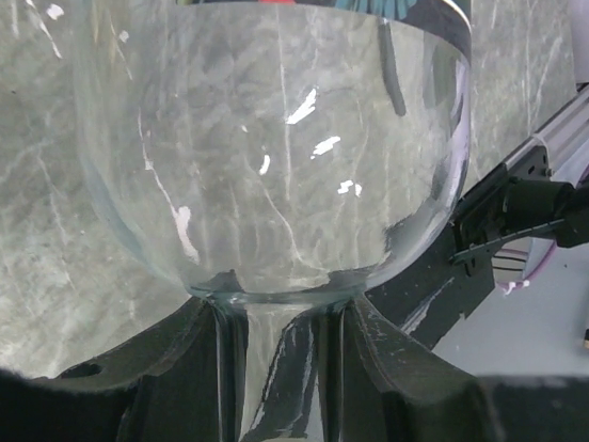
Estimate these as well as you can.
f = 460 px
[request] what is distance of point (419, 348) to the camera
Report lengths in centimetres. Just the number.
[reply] 8.7
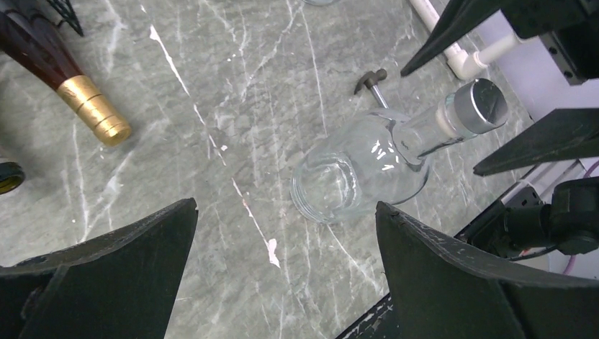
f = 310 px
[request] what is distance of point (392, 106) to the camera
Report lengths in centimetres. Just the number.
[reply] 48.7
